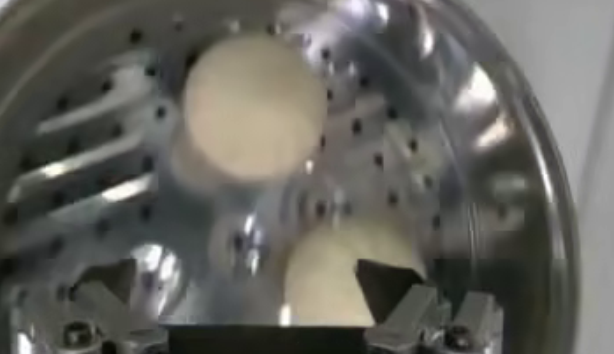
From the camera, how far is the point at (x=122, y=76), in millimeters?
299 mm

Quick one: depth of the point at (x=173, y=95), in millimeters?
306 mm

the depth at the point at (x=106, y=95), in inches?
11.6 in

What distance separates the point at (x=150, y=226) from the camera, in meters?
0.299 m

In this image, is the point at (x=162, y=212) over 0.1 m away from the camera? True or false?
true

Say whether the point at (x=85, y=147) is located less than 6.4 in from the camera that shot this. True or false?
false

